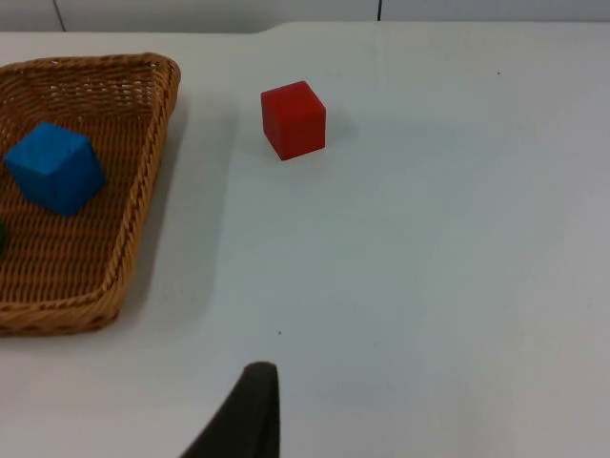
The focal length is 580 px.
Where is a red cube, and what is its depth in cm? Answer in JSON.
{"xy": [293, 110], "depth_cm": 54.1}
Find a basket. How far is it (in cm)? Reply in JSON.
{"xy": [67, 267], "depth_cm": 46.9}
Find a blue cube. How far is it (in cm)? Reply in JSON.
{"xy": [53, 166], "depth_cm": 46.5}
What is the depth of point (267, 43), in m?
0.70
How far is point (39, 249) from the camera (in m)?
0.48
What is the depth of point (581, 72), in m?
0.65
